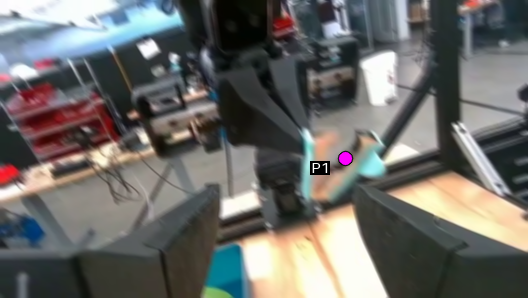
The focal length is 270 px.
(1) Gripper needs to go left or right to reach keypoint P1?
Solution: For keypoint P1, it's right.
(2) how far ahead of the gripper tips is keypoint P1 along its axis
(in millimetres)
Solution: 46 mm from the fingertips.
